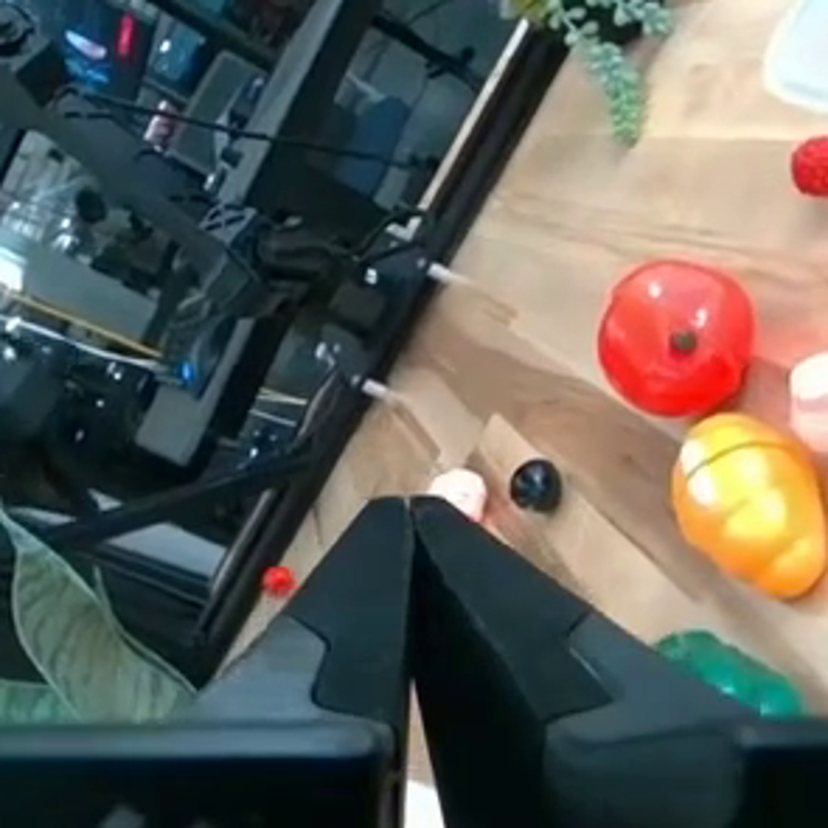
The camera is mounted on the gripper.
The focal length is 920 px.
**how wide the red toy vegetable at 677,329 is in centimetres? Write numbers in words.**
five centimetres

